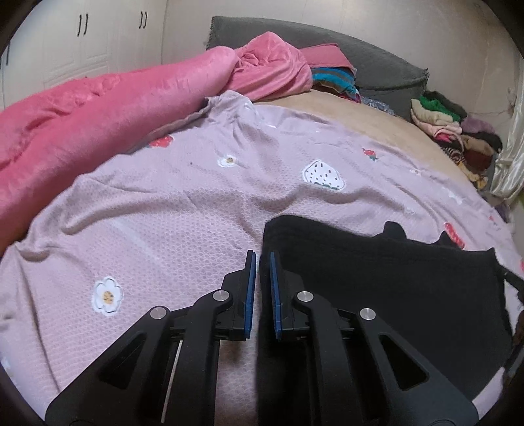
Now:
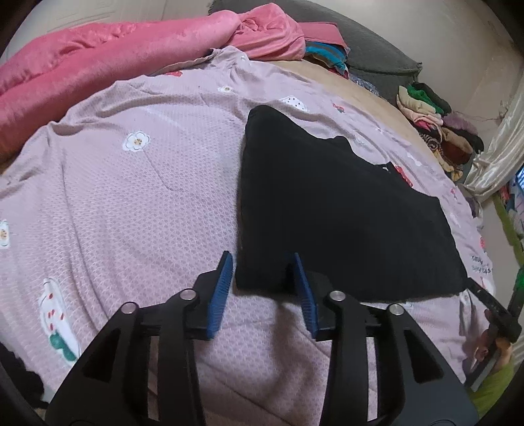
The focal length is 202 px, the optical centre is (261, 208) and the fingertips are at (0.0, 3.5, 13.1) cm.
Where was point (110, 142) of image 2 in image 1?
[79, 290]
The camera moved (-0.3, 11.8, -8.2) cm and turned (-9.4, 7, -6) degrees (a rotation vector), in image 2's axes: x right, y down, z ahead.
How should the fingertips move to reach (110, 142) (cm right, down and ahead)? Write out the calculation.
Match in image 1: (79, 290)
Lens distortion: too large to triangulate
Estimated depth ≈ 18.2 cm
Right of the camera ≈ -18.1 cm
Down from the camera ≈ -8.0 cm
From the fingertips = (right, down, depth) - fingertips = (-18.1, -8.0, 18.2) - (0.0, 3.5, 13.1) = (-18.1, -11.5, 5.1) cm
Between the fingers? no
